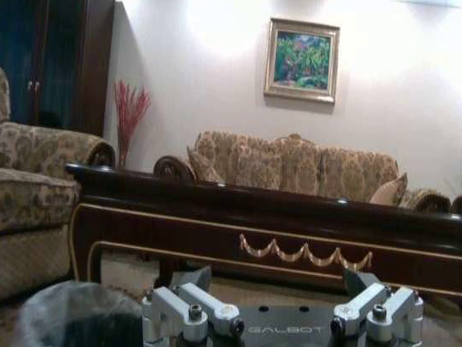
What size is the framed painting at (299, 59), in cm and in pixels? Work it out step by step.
Actual size ≈ 75.8 cm
Edges: (268, 57), (337, 63)
Size in the image = √((337 - 268)² + (63 - 57)²) = 69 px
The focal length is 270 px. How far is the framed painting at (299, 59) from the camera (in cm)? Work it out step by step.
Depth = focal length · actual size / size in the image = 270 · 75.8 / 69 = 296.6 cm
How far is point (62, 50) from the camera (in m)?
2.719
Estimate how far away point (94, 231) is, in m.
0.956
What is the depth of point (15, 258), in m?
1.197
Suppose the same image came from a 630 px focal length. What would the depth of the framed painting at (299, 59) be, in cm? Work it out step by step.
Depth = focal length · actual size / size in the image = 630 · 75.8 / 69 = 692.1 cm
